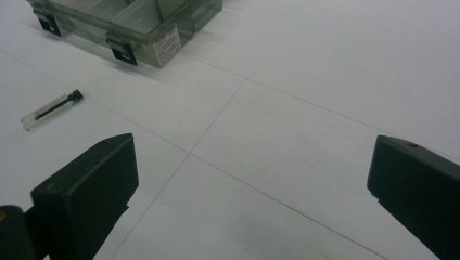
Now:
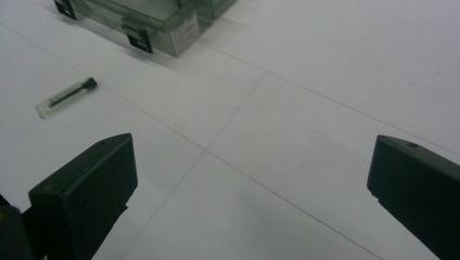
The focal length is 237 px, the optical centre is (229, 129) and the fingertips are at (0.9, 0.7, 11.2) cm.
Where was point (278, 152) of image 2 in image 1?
[261, 152]
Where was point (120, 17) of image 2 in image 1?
[105, 32]
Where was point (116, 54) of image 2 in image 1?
[101, 67]
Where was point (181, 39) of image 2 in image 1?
[164, 51]
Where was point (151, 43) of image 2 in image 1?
[135, 56]
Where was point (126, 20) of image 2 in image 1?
[110, 34]
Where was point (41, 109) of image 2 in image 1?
[27, 122]
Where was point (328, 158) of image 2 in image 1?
[310, 158]
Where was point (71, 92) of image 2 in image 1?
[57, 104]
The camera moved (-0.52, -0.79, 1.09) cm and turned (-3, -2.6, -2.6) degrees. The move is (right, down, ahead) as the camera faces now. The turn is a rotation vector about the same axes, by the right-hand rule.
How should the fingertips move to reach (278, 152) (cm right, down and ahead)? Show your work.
Same point in image 1: (261, 152)
Lens distortion: small
With the camera's turn undone = (261, 152) rotated by (3, 2.6, 2.6) degrees = (271, 141)
Shift in y = 141 − 152 = -11 px
Pixels from centre = 141 − 129 = 12 px
Depth = (focal length × move down − pixels from centre × move ahead) ÷ shift = (237 × (-0.79) − 12 × 1.09) ÷ (-11) = (-187.23 − 13.08) ÷ (-11) = -200.31 ÷ (-11) = 18.2 cm
Right of the camera = (x − centre x) × depth ÷ focal length = (278 − 229) × 18.2 ÷ 237 = 3.8 cm
Down from the camera = (y − centre y) × depth ÷ focal length = (152 − 129) × 18.2 ÷ 237 = 1.8 cm
From the fingertips = (right, down, depth) − fingertips = (3.8, 1.8, 18.2) − (0.9, 0.7, 11.2) = (2.9, 1.1, 7.0) cm
Between the fingers? no
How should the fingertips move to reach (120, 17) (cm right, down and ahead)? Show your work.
Same point in image 1: (105, 32)
Lens distortion: small
With the camera's turn undone = (105, 32) rotated by (3, 2.6, 2.6) degrees = (120, 14)
Shift in y = 14 − 17 = -3 px, too small to triangulate
Depth by eye ≈ 21.7 cm
Right of the camera ≈ -10.1 cm
Down from the camera ≈ -10.4 cm
From the fingertips = (right, down, depth) − fingertips = (-10.1, -10.4, 21.7) − (0.9, 0.7, 11.2) = (-11.0, -11.1, 10.5) cm
Between the fingers? no
